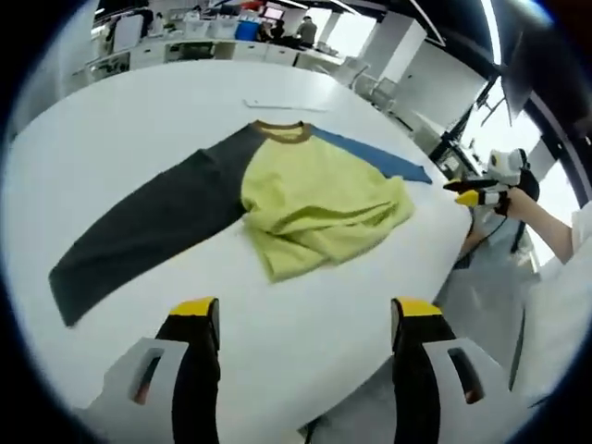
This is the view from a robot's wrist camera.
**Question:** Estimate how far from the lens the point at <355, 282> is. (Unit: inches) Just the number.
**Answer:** 9.6

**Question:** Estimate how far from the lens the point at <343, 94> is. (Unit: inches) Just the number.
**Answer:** 31.9

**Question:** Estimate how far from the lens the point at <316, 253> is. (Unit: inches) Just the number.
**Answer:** 9.2

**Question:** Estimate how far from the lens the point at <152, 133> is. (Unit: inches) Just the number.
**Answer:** 10.4

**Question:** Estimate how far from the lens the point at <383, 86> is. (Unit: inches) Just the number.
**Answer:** 115.1

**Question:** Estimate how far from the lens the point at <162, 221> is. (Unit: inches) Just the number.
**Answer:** 7.5

